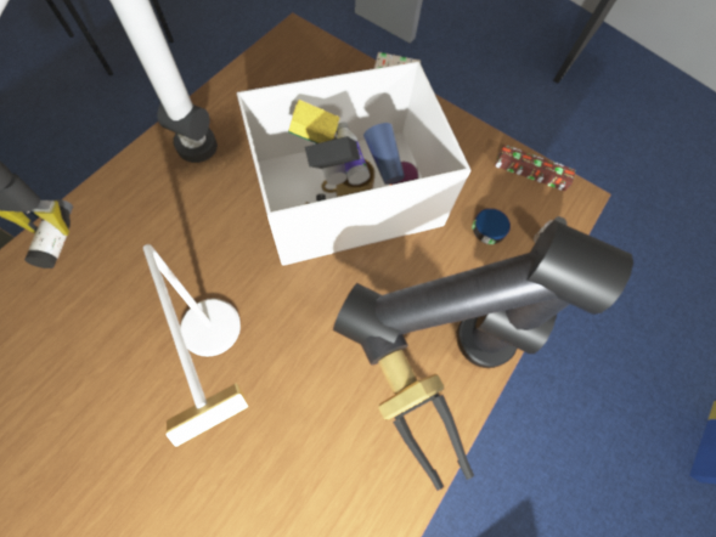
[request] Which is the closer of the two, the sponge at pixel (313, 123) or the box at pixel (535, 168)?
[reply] sponge
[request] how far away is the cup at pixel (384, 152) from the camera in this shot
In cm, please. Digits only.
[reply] 86.2
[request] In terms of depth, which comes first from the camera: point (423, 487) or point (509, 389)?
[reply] point (423, 487)
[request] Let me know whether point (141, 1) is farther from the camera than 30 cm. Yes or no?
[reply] yes
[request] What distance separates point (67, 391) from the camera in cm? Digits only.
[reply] 82.3
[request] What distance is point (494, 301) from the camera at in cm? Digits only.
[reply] 60.4
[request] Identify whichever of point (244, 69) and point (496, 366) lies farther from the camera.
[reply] point (244, 69)
